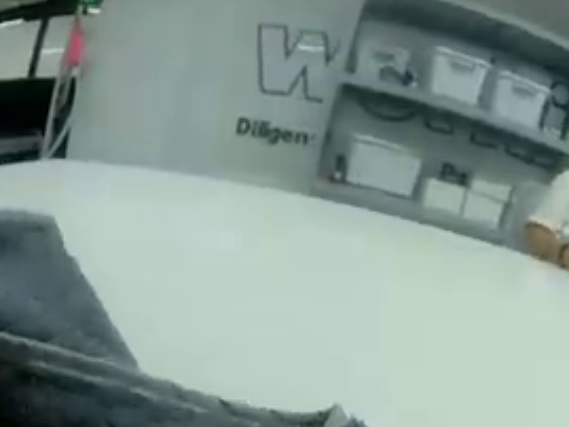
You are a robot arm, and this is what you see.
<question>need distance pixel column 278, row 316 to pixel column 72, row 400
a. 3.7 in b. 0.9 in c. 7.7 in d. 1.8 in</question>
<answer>c</answer>
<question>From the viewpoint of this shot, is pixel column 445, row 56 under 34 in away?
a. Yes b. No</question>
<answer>b</answer>
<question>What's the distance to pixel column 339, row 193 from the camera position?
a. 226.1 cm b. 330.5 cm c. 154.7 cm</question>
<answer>a</answer>
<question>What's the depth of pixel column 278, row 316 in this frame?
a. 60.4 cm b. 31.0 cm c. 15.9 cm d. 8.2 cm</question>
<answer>b</answer>
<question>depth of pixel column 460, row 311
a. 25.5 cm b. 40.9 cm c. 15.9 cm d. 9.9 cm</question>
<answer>b</answer>
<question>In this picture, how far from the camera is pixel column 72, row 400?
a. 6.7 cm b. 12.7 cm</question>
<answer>b</answer>
